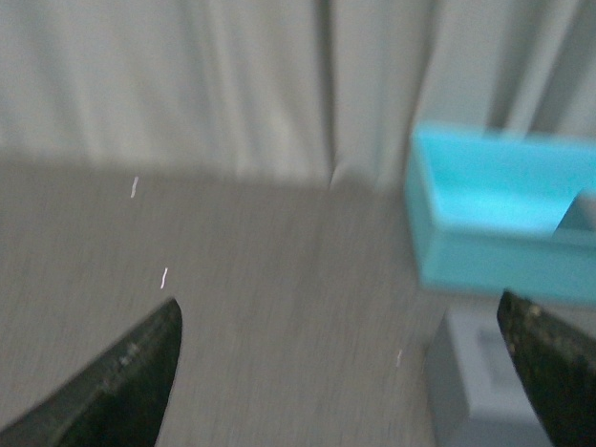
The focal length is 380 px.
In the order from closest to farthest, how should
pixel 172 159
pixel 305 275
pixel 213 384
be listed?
pixel 213 384, pixel 305 275, pixel 172 159

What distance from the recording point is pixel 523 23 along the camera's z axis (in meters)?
0.50

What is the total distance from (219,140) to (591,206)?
525 millimetres

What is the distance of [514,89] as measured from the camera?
1.784 ft

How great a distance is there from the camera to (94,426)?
64 millimetres

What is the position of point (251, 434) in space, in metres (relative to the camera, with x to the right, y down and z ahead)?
(-0.038, 0.174, 0.311)

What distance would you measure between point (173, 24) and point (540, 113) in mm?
546

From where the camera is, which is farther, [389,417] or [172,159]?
[172,159]

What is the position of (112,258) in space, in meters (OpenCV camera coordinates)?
(-0.228, 0.043, 0.465)

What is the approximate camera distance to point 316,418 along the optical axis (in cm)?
32.3

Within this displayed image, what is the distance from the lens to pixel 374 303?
0.43m

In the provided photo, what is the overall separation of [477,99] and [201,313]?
0.47 meters

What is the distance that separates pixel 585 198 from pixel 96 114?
2.354ft

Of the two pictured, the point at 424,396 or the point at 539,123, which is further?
the point at 539,123

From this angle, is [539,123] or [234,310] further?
[539,123]

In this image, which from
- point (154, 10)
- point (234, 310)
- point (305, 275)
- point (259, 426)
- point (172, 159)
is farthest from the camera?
point (172, 159)

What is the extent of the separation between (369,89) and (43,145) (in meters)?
0.56

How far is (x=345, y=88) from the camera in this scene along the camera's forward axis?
53.7 cm

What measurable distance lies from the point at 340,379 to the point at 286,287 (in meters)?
0.12

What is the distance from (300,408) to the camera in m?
0.33

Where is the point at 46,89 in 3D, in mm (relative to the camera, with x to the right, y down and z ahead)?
(-401, -214, 604)

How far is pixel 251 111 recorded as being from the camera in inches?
23.10

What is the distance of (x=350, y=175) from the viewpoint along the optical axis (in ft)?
2.04
